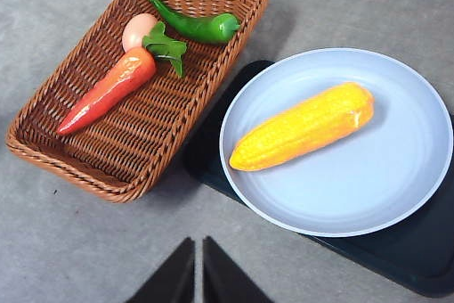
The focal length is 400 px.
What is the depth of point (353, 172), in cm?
36.3
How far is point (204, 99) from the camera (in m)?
0.39
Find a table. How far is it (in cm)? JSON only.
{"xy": [12, 234], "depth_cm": 44.1}
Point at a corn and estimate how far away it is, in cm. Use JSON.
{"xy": [302, 126], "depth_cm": 35.4}
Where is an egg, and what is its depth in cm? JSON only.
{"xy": [138, 28], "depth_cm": 48.3}
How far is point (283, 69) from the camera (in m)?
0.42
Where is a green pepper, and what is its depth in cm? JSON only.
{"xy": [198, 24], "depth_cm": 46.4}
